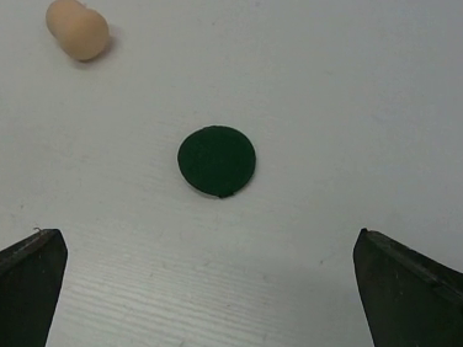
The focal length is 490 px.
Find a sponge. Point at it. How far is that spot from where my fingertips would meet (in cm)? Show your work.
Where the fingertips would meet: at (206, 240), depth: about 14.9 cm
Sponge: at (78, 30), depth: about 34.8 cm
Forward = object depth - fingertip depth = 34.8 - 14.9 = 19.9 cm
Right of the fingertips: about -9.2 cm
Down from the fingertips: about -12.4 cm
Total distance = sqrt(forward^2 + right^2 + down^2) = sqrt(19.9^2 + (-9.2)^2 + (-12.4)^2) = 25.2 cm
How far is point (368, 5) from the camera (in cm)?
37.8
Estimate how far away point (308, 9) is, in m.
0.381
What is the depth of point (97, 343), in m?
0.285
